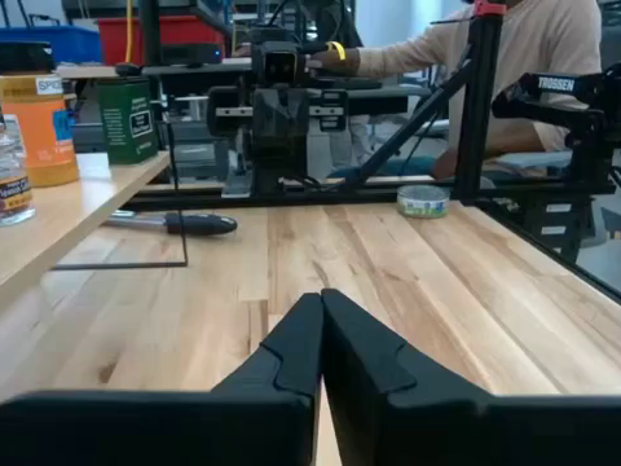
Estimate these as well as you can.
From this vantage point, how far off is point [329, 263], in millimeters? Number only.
535

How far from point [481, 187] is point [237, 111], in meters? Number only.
0.491

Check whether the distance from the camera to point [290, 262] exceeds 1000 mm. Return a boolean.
false

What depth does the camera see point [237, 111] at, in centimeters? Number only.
56.7

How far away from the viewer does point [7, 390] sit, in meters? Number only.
0.318

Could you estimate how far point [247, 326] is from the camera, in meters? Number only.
0.405

